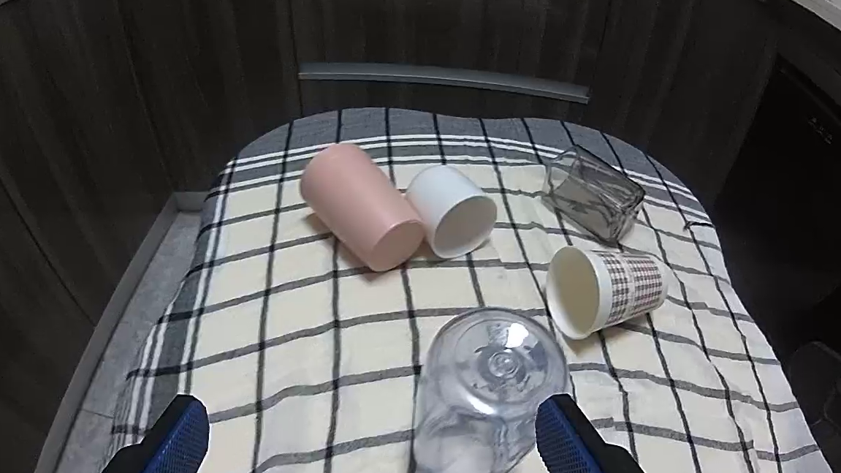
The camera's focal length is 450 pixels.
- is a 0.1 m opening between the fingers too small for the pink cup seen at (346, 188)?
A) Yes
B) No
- B)
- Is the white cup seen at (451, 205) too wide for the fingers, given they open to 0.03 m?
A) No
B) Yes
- B)
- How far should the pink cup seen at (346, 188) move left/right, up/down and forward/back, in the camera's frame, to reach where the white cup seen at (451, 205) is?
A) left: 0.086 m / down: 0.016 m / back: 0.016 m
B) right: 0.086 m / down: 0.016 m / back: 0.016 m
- B)
